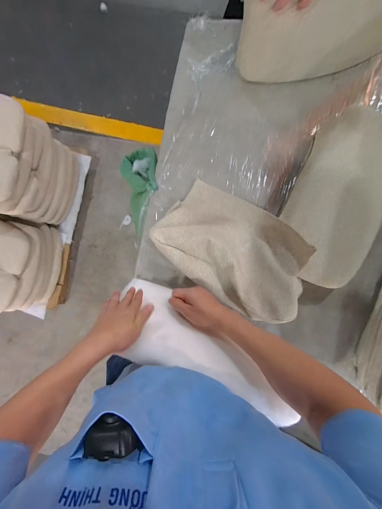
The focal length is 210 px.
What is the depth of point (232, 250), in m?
0.471
